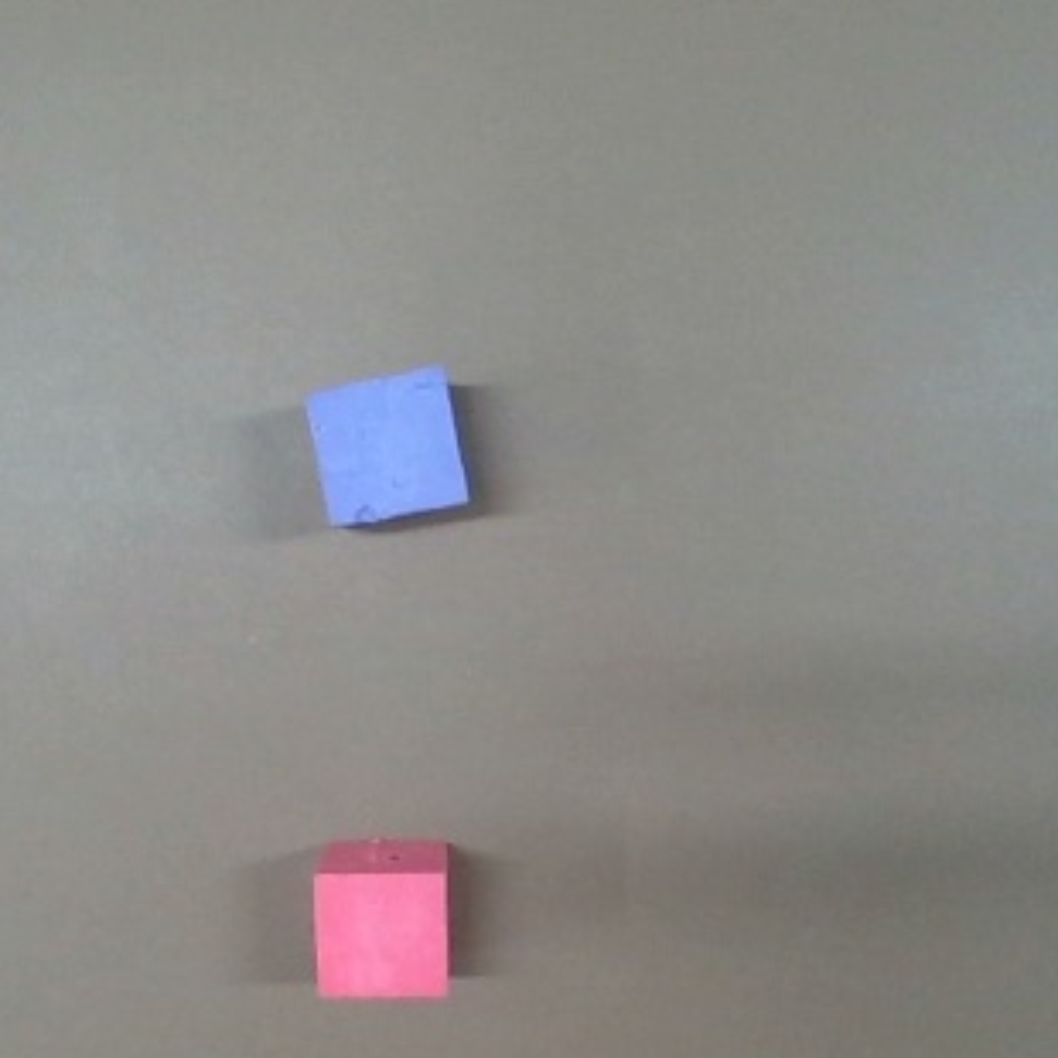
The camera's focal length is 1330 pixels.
In reality, the purple-blue block @ (x=383, y=431) is 2.4 inches wide.
The red-pink block @ (x=377, y=885) has a depth from the camera of 23.7 inches.
